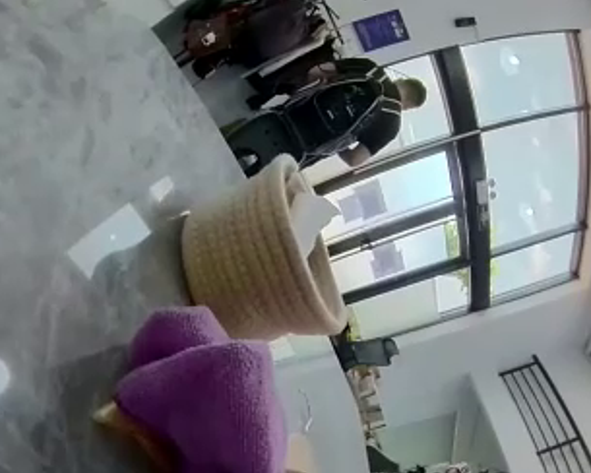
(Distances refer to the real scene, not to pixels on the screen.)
pixel <43, 247> to pixel <200, 88> straight line	9.9 feet
pixel <328, 249> to pixel <322, 126> straight line	8.3 feet
pixel <378, 305> to pixel <97, 173> straight line	14.7 feet
further back: pixel <97, 173> or pixel <322, 126>	pixel <322, 126>
viewer distance to pixel <111, 204>	0.6 feet
sensor-to-pixel <43, 247> distance	0.4 feet
